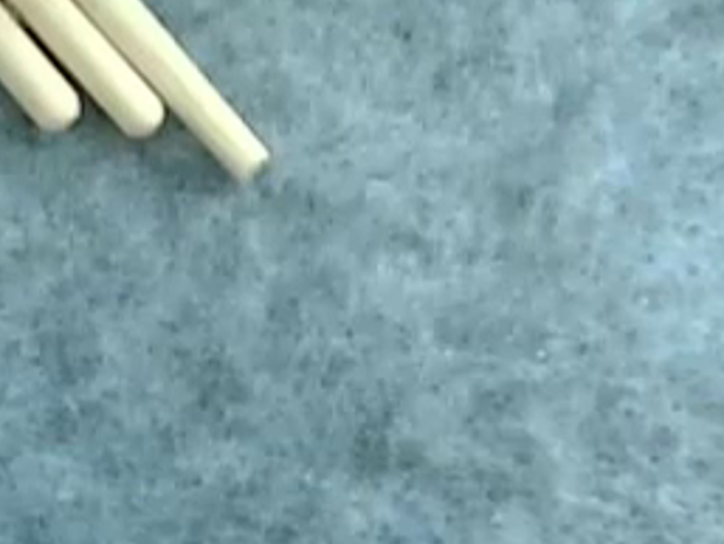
Prompt: How far back from the lens is the spot at pixel (562, 486)? In metres, please.
Response: Maybe 0.14 metres.

Prompt: How much distance separates the camera from the spot at pixel (460, 243)? In metres, please.
Response: Maybe 0.15 metres.

Prompt: What's the depth of the spot at pixel (601, 145) in this frame? In metres, please.
Response: The camera is 0.15 metres from the spot at pixel (601, 145).

Prompt: I want to know how far the spot at pixel (604, 334) is from the camera. In metres, please.
Response: Looks like 0.15 metres.

Prompt: How far is the spot at pixel (297, 131) from where the picture was taken? In metres, please.
Response: That's 0.15 metres.

Prompt: How much distance separates the camera from the spot at pixel (49, 286)? In metres, please.
Response: Its depth is about 0.14 metres.

Prompt: How far is the spot at pixel (562, 486) to the spot at pixel (297, 131)? In metres, please.
Response: Approximately 0.05 metres.

Prompt: what's the real distance the spot at pixel (108, 404) to the spot at pixel (460, 243)
In metres, please.
Response: I get 0.04 metres.

